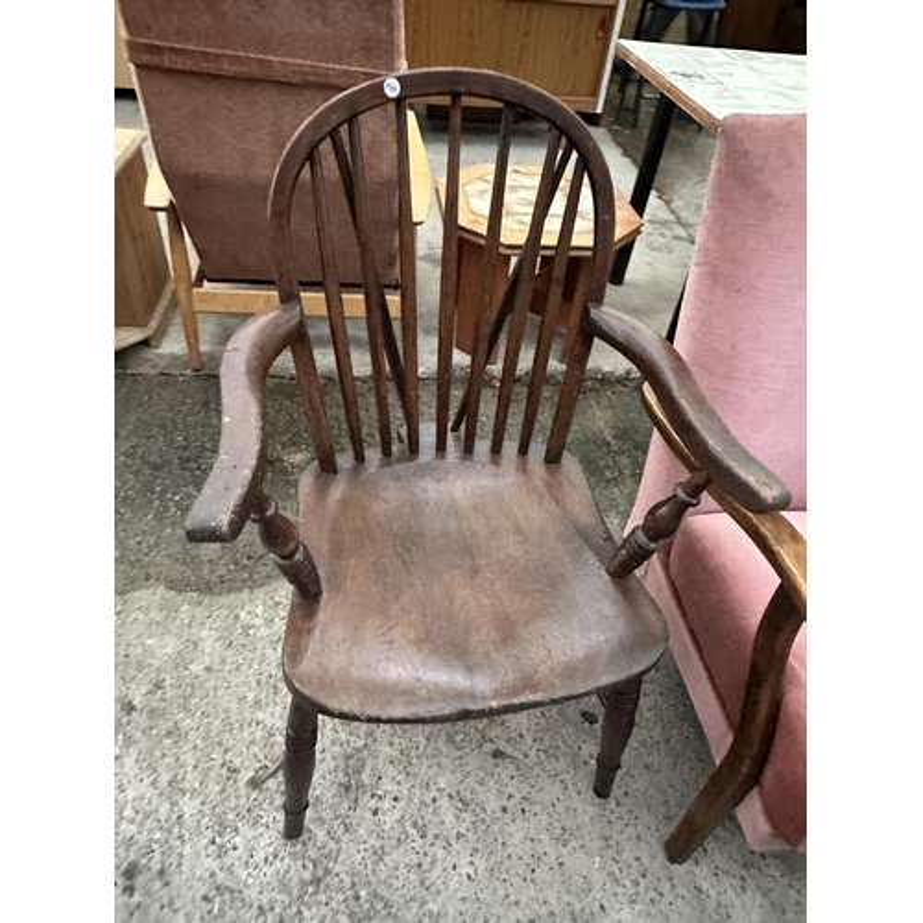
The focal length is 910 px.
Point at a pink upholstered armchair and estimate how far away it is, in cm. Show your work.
Position in the image: (733, 543)
Endpoints: (750, 117), (750, 842)
Apparent size = 842 - 117 = 725 px
Physical size: about 90.5 cm
Depth = focal length * physical size / apparent size = 910 * 90.5 / 725 = 113.6 cm
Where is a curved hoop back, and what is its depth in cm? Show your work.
Position in the image: (488, 224)
Endpoints: (432, 69), (466, 449)
Apparent size = sqrt((466 - 432)^2 + (449 - 69)^2) = 382 px
Physical size: about 48.3 cm
Depth = focal length * physical size / apparent size = 910 * 48.3 / 382 = 115.1 cm
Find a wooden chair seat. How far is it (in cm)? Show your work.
Position in the image: (458, 589)
Endpoints: (296, 597), (647, 593)
Apparent size = sqrt((647 - 296)^2 + (597 - 593)^2) = 351 px
Physical size: about 41.9 cm
Depth = focal length * physical size / apparent size = 910 * 41.9 / 351 = 108.6 cm
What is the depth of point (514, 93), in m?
1.060
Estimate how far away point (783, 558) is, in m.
0.949
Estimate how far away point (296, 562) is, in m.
1.003
